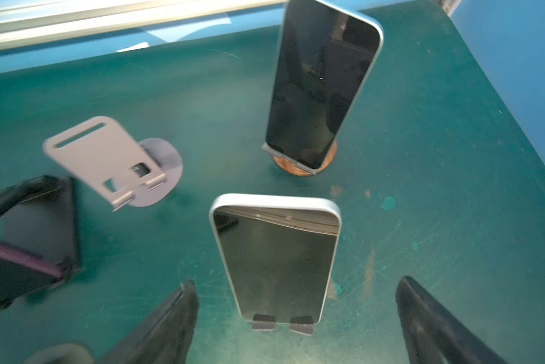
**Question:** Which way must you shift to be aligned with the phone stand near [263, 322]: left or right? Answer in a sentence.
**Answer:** Relative to the gripper, the phone stand near [263, 322] is on the left.

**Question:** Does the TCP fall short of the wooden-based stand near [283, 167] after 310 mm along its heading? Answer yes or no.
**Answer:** no

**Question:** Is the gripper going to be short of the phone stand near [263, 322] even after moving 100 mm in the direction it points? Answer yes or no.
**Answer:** no

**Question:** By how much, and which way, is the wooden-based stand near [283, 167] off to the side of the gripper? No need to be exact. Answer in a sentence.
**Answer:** For the fingers to line up with the wooden-based stand near [283, 167], the hand should shift 10 mm left.

